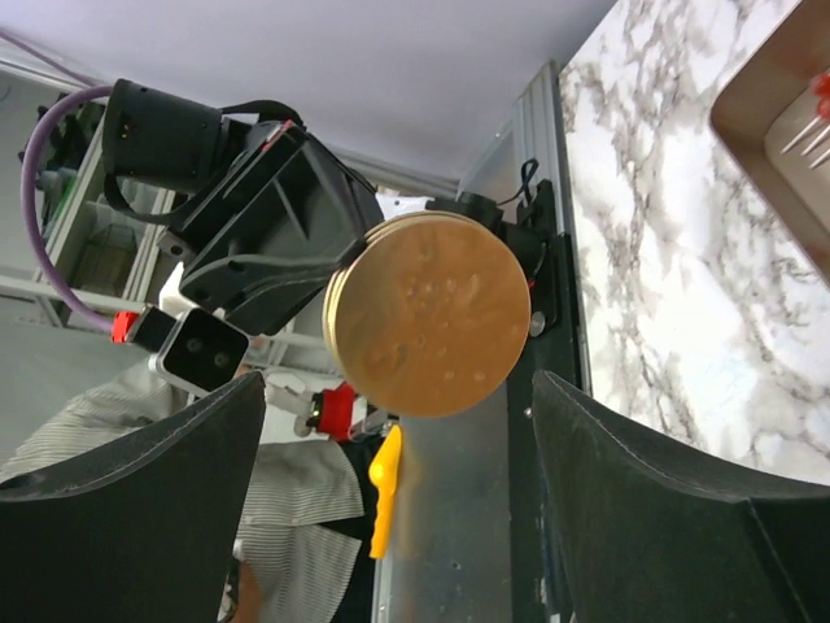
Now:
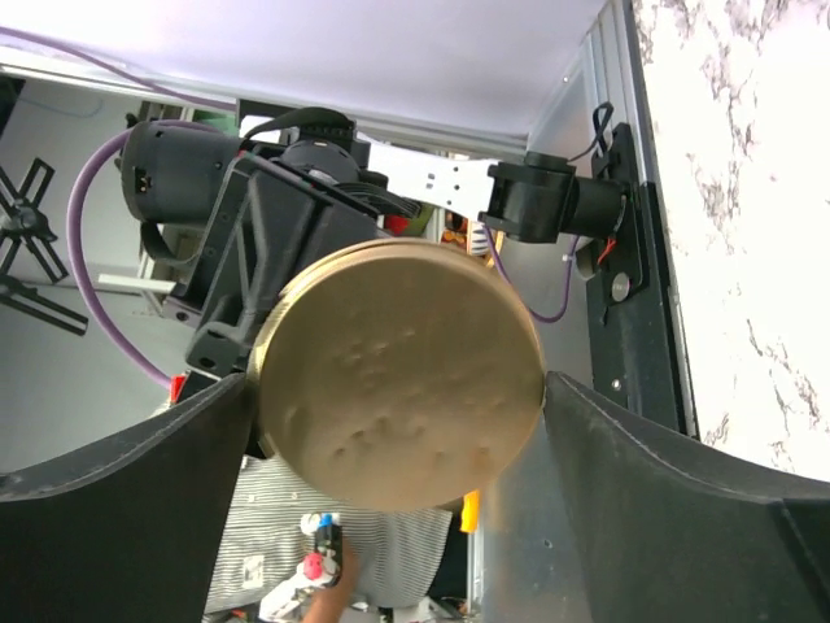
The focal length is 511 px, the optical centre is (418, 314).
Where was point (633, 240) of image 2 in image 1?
[549, 283]
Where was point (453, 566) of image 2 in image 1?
[358, 596]
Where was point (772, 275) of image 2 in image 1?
[662, 320]
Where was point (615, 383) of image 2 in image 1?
[527, 411]
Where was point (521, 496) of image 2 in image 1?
[433, 520]
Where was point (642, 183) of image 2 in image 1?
[560, 234]
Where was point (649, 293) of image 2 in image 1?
[561, 331]
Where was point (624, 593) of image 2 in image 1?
on the gripper
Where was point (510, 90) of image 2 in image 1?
[447, 137]
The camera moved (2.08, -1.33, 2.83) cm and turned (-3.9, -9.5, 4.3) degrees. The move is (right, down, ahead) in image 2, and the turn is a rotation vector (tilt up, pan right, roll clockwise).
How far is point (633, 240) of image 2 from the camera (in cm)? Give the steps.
Same point in image 1: (549, 283)
Lens distortion: small
Without the rotation = (549, 283) rotated by (3.9, 9.5, -4.3) degrees = (641, 231)
Shift in y = 231 - 240 = -9 px, too small to triangulate
Depth ≈ 51.8 cm
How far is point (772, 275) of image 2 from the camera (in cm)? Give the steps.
Same point in image 1: (662, 320)
Lens distortion: small
Without the rotation = (662, 320) rotated by (3.9, 9.5, -4.3) degrees = (775, 260)
Shift in y = 260 - 275 = -15 px
Pixels from centre = 260 - 314 = -54 px
Depth = (focal length · move down - pixels from centre · move ahead) / shift = (511 · (-1.33) - (-54) · 2.83) / (-15) = (-679.63 - (-152.82)) / (-15) = -526.81 / (-15) = 35.1 cm
